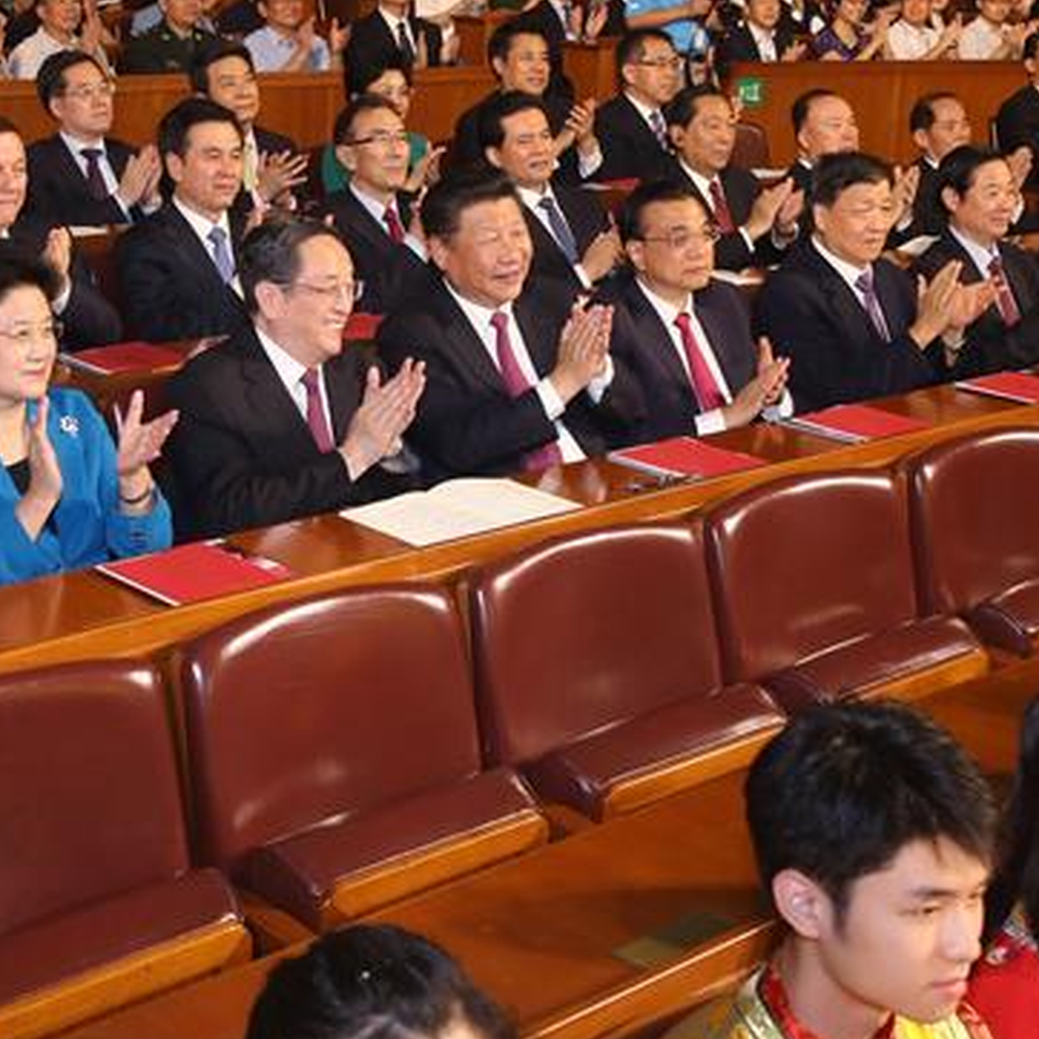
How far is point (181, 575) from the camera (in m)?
2.754
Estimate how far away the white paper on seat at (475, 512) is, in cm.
307.4
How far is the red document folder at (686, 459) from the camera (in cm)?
342.4
